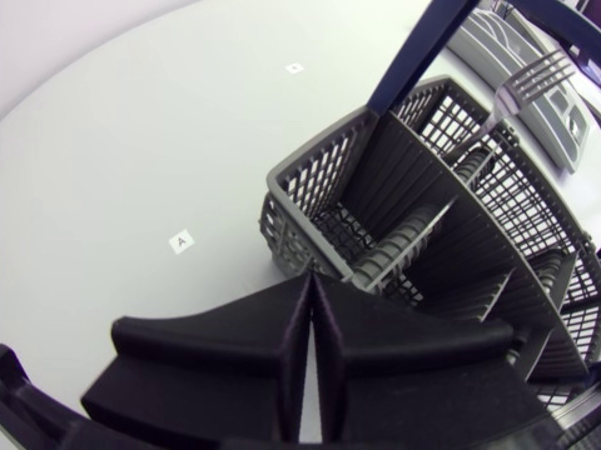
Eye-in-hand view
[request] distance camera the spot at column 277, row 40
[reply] 319 mm
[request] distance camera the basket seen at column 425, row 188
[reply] 162 mm
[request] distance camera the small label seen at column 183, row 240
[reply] 214 mm
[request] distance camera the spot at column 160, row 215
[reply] 219 mm
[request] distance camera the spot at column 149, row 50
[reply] 294 mm
